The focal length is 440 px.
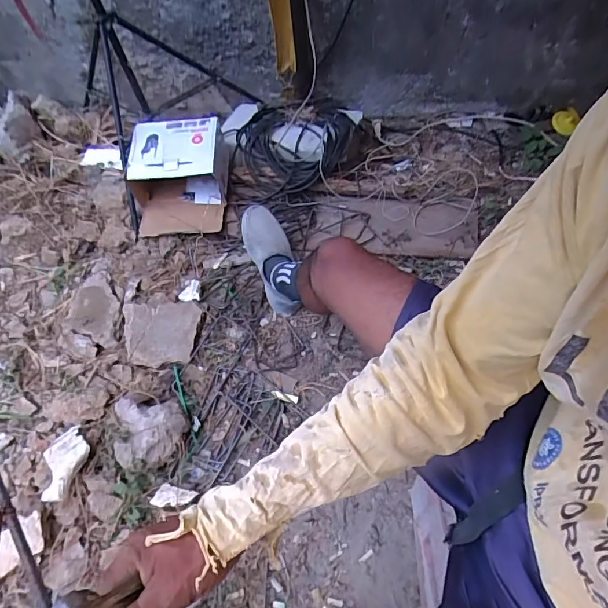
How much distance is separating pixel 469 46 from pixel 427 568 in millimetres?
1360

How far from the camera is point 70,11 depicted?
1.170 meters

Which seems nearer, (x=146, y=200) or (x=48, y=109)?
(x=146, y=200)

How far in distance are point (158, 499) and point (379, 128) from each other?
1205 mm

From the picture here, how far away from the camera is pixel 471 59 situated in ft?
4.349

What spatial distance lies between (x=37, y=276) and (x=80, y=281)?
104 mm

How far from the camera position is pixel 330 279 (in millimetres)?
595

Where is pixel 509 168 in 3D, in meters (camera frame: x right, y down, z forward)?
(0.586, -0.387, 1.255)

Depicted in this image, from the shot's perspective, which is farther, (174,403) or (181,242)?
(181,242)

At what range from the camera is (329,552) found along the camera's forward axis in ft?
2.524

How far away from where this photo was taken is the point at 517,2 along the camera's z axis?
1.213 m

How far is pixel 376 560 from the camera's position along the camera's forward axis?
761mm

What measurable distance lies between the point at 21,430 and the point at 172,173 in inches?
26.02

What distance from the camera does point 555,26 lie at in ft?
4.065

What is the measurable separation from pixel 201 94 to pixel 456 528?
128.0cm

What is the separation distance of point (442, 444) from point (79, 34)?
4.678 ft

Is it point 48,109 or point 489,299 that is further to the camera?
point 48,109

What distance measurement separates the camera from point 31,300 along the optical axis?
1.038 metres

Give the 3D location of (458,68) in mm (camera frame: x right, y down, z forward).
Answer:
(473, -719, 1344)

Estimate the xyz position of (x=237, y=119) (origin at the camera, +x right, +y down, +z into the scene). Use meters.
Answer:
(-0.201, -0.555, 1.323)

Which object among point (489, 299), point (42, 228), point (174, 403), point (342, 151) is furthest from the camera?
point (342, 151)

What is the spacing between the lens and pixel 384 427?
0.368 meters

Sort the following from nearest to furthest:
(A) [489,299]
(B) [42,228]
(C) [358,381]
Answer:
(A) [489,299] < (C) [358,381] < (B) [42,228]
